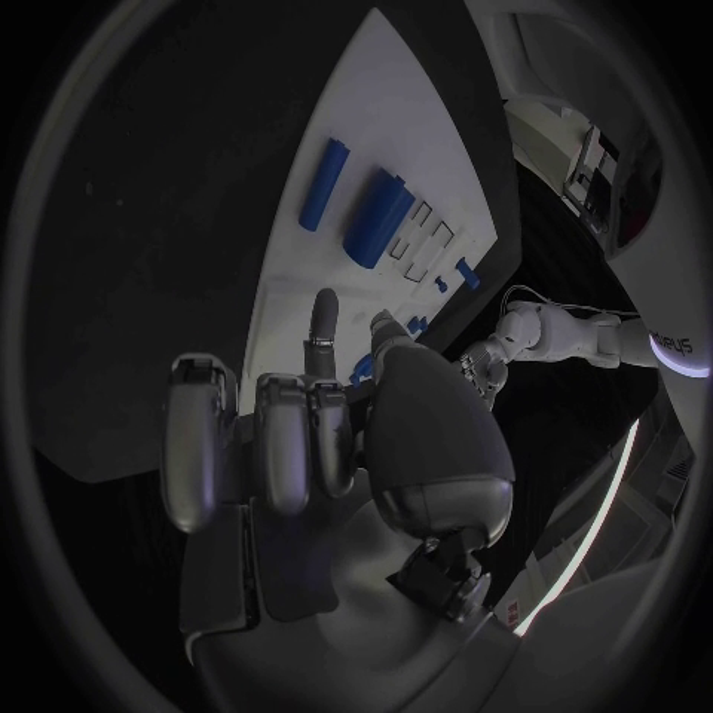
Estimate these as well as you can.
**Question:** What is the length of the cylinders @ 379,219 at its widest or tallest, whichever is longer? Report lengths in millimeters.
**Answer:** ~61 mm

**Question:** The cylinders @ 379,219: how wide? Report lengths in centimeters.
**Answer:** ~3.3 cm

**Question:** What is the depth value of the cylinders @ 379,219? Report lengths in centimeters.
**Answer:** ~13.2 cm

